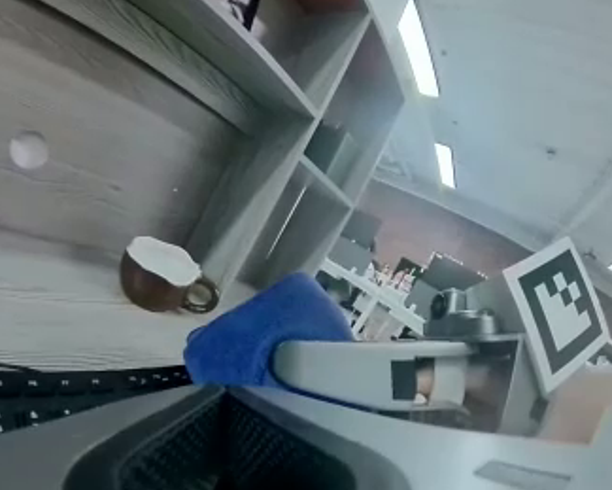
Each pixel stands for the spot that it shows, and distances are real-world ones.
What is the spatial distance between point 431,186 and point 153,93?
5873 mm

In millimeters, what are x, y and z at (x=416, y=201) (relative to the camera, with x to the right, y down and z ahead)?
(2209, -846, 5752)

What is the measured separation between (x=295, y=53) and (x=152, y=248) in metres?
0.424

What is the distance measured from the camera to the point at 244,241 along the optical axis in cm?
43.3

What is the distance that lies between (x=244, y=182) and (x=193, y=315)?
9.09 inches

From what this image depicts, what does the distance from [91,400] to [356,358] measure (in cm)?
15.8

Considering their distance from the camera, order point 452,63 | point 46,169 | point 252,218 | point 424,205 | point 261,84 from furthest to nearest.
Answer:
1. point 424,205
2. point 452,63
3. point 252,218
4. point 261,84
5. point 46,169

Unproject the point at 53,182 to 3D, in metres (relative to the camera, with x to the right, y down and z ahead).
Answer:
(-0.324, -0.086, 0.273)

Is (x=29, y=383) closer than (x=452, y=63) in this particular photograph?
Yes

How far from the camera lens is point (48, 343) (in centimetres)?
16.1

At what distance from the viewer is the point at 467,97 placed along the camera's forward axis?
2.851 meters

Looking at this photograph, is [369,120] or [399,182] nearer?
[369,120]

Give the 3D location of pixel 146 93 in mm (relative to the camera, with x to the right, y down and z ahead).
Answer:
(-210, -217, 325)

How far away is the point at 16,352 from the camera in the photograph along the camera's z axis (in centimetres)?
13.1

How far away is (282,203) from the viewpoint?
67.5 cm

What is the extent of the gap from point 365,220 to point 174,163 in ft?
9.035

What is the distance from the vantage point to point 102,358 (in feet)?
0.629

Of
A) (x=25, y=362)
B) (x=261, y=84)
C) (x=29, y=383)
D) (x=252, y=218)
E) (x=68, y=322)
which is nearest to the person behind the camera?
(x=29, y=383)

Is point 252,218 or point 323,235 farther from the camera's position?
point 323,235

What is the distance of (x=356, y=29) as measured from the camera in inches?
16.37

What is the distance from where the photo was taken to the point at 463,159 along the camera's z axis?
412.7 cm

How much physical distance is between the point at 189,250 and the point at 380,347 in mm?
426

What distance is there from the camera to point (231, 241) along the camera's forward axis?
1.463ft
